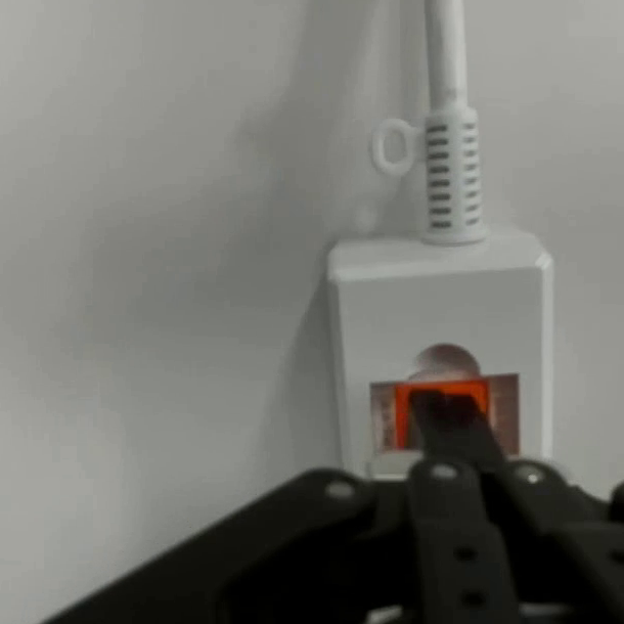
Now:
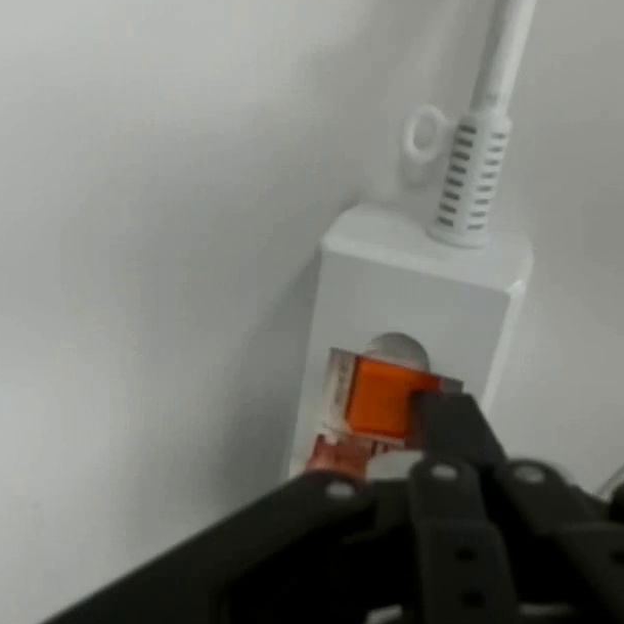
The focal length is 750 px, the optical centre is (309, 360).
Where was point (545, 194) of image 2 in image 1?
[521, 171]
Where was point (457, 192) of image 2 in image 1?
[446, 192]
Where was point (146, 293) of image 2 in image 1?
[149, 410]
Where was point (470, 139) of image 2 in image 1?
[442, 137]
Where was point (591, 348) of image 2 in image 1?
[614, 302]
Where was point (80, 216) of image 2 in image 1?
[56, 356]
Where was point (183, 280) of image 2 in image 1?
[185, 383]
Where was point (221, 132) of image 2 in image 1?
[183, 220]
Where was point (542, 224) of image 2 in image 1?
[528, 200]
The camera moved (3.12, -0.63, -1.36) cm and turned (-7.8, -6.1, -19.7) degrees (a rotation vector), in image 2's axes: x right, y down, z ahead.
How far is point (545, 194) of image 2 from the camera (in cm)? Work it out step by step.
Match in image 1: (521, 171)
Lens distortion: small
Without the rotation = (521, 171) rotated by (7.8, 6.1, 19.7) degrees = (694, 155)
Disparity in x = 694 - 545 = 149 px
Pixels from centre = 694 - 309 = 385 px
Depth = (focal length * move right - pixels from centre * move ahead) / disparity = (750 * 3.12 - 385 * (-1.36)) / 149 = (2340 - (-523.6)) / 149 = 2863.6 / 149 = 19.2 cm
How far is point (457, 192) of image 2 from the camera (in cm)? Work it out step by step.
Match in image 1: (446, 192)
Lens distortion: small
Without the rotation = (446, 192) rotated by (7.8, 6.1, 19.7) degrees = (606, 151)
Disparity in x = 606 - 457 = 149 px
Pixels from centre = 606 - 309 = 297 px
Depth = (focal length * move right - pixels from centre * move ahead) / disparity = (750 * 3.12 - 297 * (-1.36)) / 149 = (2340 - (-403.92)) / 149 = 2743.92 / 149 = 18.4 cm
